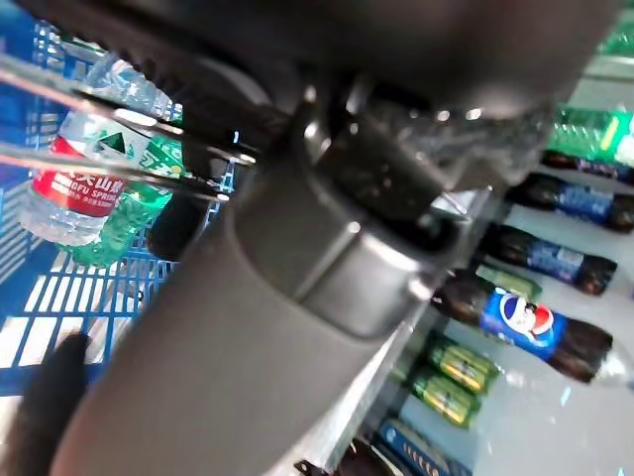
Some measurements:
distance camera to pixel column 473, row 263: 50.4 cm
